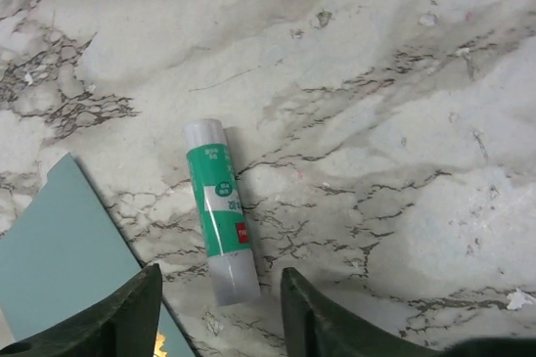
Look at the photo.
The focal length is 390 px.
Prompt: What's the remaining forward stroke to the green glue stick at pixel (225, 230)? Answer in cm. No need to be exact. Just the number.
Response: 2

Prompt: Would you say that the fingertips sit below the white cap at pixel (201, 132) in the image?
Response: yes

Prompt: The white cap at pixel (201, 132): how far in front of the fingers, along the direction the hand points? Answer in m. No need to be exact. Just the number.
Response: 0.06

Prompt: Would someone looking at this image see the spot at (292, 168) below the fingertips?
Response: no

